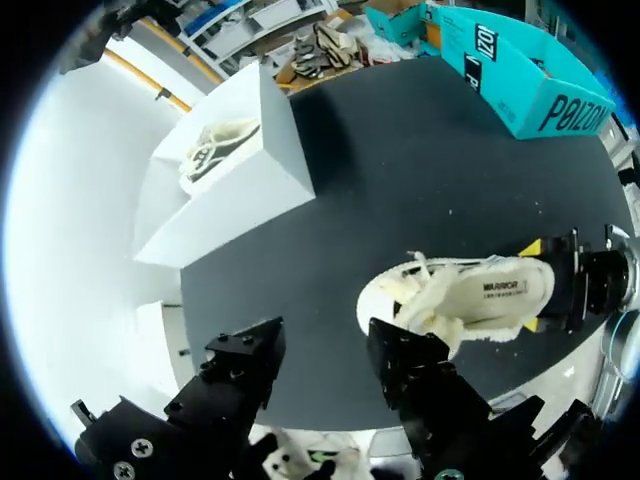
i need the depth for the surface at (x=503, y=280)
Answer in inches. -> 7.6 inches.
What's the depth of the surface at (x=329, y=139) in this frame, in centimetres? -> 34.1 centimetres.
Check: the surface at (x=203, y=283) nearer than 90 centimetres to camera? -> Yes.
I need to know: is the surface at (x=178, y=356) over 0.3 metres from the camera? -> Yes.
